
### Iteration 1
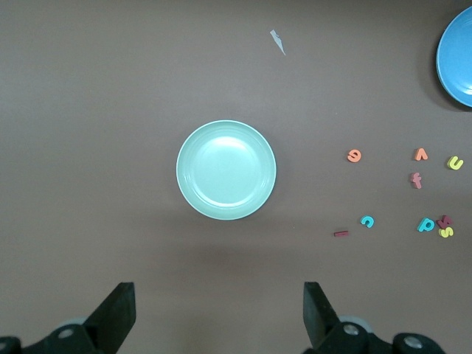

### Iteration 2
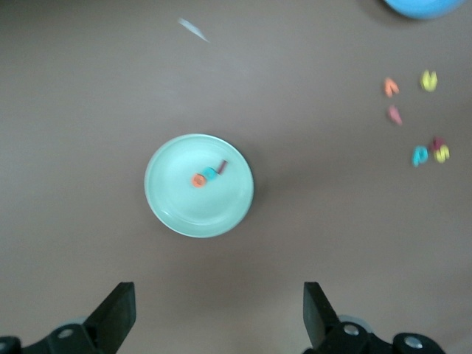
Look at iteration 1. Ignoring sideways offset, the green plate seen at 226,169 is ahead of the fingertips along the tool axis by 42.3 cm.
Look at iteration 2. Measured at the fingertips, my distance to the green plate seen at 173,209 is 40.3 cm.
